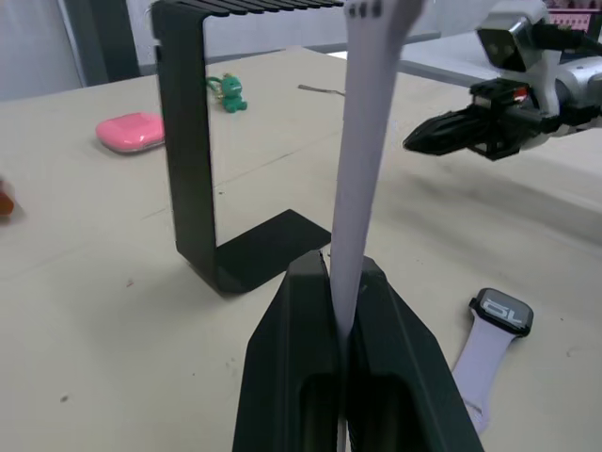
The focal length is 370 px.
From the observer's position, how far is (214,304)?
0.249 metres

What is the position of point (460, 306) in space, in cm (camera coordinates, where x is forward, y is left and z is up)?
(26.2, -11.5, -5.8)

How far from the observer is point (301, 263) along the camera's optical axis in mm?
81

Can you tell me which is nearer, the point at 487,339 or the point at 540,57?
the point at 487,339

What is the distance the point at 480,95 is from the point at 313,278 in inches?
12.92

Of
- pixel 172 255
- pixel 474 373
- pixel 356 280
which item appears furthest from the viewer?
pixel 172 255

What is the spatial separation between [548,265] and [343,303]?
1.033ft

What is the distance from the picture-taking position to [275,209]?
0.354 metres

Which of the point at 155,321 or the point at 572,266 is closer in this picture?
the point at 155,321

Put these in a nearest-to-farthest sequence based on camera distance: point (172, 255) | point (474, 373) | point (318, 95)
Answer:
point (474, 373) → point (172, 255) → point (318, 95)

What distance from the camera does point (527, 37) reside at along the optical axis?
0.292 metres

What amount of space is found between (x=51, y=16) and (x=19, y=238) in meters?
0.667

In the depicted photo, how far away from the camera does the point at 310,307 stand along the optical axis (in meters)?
0.067

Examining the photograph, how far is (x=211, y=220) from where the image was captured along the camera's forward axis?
0.225 m

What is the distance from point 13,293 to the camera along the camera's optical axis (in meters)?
0.249

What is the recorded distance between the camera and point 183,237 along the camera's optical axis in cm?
25.5

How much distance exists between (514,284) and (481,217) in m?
0.088

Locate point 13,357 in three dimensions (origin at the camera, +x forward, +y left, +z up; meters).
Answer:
(0.210, 0.162, -0.075)

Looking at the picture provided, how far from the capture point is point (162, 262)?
0.280 meters

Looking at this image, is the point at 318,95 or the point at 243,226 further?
the point at 318,95

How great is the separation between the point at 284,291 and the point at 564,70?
37.3cm

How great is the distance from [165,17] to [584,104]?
346 mm

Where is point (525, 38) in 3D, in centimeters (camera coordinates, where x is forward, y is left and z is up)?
(29.1, -18.1, 14.9)
